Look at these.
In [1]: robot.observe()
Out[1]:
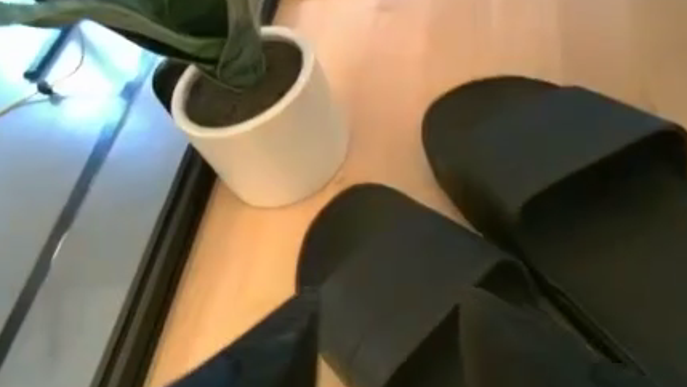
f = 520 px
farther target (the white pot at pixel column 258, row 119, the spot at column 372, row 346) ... The white pot at pixel column 258, row 119.
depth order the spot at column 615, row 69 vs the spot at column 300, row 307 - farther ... The spot at column 615, row 69.
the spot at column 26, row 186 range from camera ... 79 inches.
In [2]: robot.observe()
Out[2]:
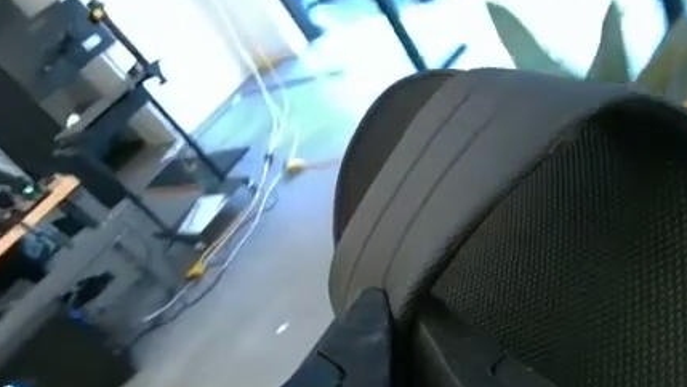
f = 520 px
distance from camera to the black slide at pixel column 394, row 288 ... 4 inches.
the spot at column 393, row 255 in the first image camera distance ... 9 inches.
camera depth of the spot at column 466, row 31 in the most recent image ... 138 inches.
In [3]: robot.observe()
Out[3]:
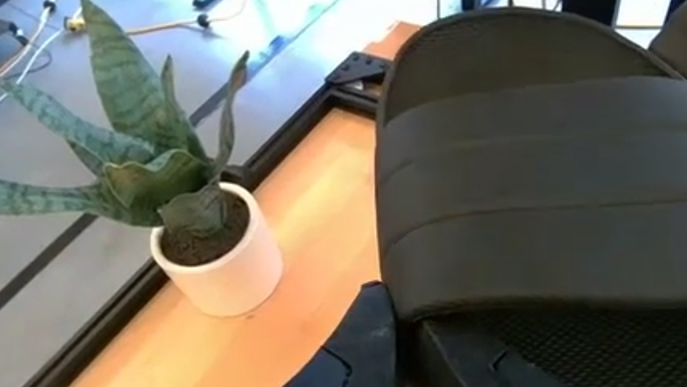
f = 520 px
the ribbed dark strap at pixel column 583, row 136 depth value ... 5 inches.
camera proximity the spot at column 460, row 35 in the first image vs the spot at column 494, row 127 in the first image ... The spot at column 494, row 127 in the first image.
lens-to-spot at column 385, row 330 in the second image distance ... 3 inches.
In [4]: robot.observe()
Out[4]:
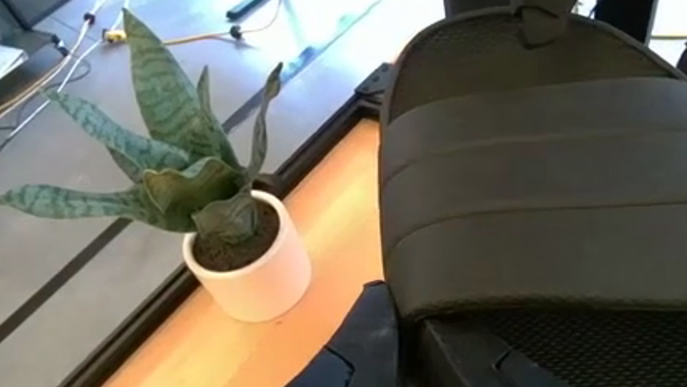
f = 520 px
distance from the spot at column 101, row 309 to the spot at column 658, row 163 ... 71 inches.
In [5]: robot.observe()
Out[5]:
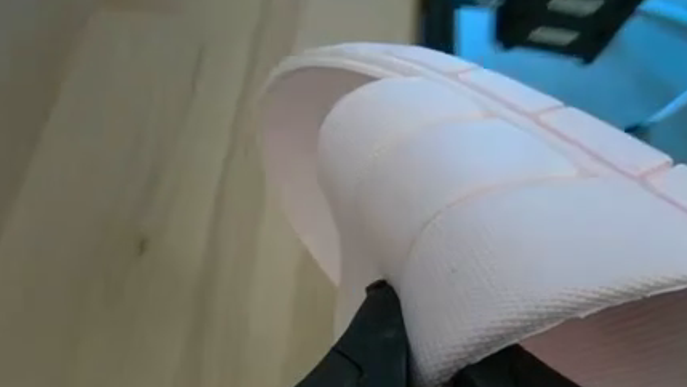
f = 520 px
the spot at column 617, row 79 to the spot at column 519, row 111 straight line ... 58 inches.
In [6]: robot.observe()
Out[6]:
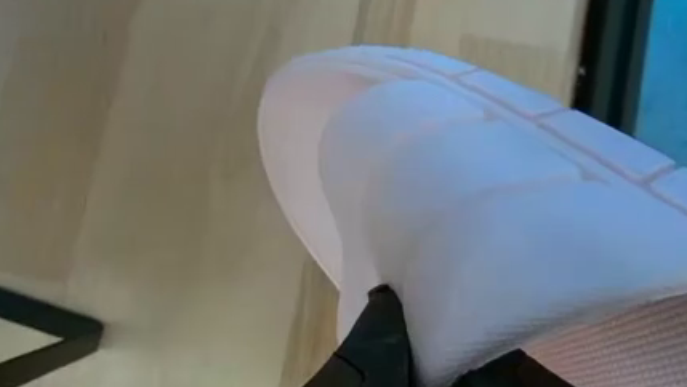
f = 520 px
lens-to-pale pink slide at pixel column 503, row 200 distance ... 4 inches.
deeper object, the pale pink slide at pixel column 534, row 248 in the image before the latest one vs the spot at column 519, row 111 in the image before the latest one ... The spot at column 519, row 111 in the image before the latest one.
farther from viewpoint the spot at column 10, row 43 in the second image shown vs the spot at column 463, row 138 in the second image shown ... The spot at column 10, row 43 in the second image shown.
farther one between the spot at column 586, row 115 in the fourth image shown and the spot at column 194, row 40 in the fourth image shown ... The spot at column 194, row 40 in the fourth image shown.
